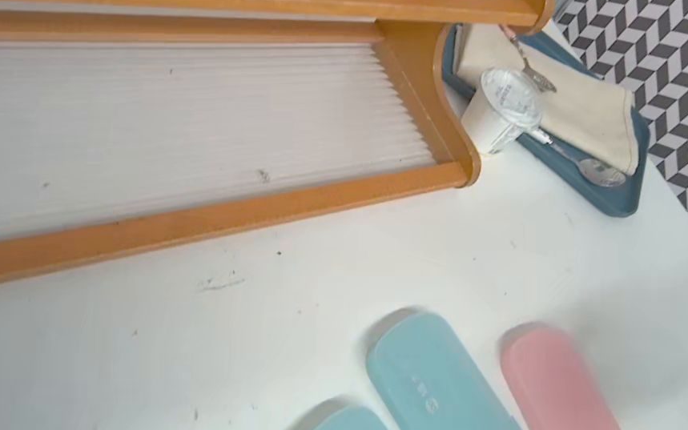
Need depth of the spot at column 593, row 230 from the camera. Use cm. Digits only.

57.2

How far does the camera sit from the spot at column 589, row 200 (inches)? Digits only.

23.3

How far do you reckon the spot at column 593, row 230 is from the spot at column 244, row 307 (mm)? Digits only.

398

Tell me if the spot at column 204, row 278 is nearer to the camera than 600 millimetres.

yes

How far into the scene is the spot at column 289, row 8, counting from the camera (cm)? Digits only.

29.0

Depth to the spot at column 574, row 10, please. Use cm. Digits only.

83.6

